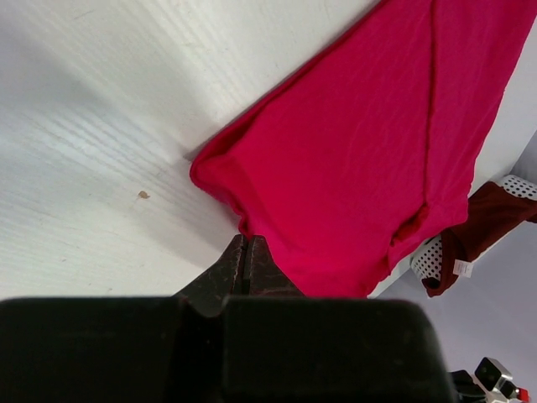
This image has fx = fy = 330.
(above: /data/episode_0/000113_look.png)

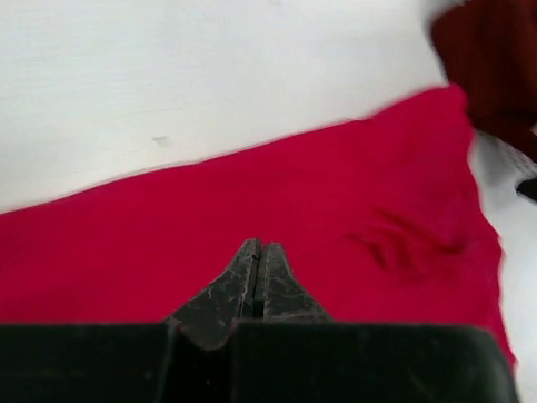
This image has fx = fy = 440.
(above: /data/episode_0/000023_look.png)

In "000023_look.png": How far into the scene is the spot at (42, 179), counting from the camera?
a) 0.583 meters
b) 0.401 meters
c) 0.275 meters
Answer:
c) 0.275 meters
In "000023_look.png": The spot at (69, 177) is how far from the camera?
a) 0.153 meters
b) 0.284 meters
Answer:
b) 0.284 meters
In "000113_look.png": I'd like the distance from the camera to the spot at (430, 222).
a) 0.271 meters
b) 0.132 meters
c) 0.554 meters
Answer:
c) 0.554 meters
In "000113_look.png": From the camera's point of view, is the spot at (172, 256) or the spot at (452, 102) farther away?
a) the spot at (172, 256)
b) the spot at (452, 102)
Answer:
b) the spot at (452, 102)
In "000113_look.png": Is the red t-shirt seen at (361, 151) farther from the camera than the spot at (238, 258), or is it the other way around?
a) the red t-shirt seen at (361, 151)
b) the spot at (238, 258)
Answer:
a) the red t-shirt seen at (361, 151)
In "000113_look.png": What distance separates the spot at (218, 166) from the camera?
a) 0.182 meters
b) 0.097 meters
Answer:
a) 0.182 meters
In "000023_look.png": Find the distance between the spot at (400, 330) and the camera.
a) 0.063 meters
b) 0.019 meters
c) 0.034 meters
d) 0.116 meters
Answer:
c) 0.034 meters
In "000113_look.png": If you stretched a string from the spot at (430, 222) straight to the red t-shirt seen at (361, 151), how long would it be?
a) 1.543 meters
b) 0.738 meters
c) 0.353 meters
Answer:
c) 0.353 meters
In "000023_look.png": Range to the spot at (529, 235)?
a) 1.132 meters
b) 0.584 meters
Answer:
b) 0.584 meters
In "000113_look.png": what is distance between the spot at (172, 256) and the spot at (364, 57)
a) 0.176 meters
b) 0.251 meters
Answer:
a) 0.176 meters
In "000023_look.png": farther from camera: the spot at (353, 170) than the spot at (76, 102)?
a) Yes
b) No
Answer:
a) Yes
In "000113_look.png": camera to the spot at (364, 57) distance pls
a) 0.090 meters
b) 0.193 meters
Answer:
b) 0.193 meters
